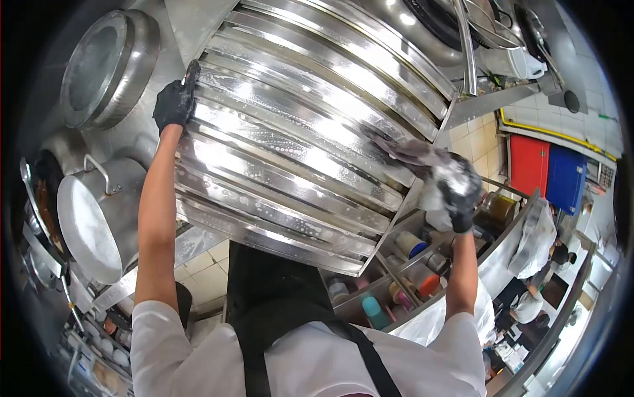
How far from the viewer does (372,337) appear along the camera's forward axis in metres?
0.269

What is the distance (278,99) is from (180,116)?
0.660 feet

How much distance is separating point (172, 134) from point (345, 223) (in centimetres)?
44.3

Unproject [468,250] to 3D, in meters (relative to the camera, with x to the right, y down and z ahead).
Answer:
(0.295, 0.091, 0.319)

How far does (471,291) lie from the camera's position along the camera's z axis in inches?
12.36

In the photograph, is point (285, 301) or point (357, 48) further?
point (285, 301)

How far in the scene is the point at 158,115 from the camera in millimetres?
280

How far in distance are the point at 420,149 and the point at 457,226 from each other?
160 millimetres

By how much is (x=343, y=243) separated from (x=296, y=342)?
1.137 ft

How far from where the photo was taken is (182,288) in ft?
4.496

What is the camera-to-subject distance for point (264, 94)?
0.356m

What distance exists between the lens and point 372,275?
1610mm

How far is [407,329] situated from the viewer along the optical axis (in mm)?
706

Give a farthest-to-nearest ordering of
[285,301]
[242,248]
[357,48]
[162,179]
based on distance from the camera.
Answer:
1. [242,248]
2. [285,301]
3. [357,48]
4. [162,179]

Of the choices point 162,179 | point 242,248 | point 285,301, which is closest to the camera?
point 162,179

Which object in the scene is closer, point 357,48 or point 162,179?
point 162,179

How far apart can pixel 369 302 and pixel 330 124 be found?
3.231 ft

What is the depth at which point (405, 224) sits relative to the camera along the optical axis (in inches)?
59.25

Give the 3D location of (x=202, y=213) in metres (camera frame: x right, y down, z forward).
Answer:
(-0.273, 0.021, 0.412)

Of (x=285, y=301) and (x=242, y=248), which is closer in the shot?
(x=285, y=301)

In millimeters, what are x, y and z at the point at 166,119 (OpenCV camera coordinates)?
(-295, -163, 277)

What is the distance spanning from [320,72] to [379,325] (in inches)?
42.96

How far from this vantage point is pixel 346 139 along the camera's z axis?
43.2 cm
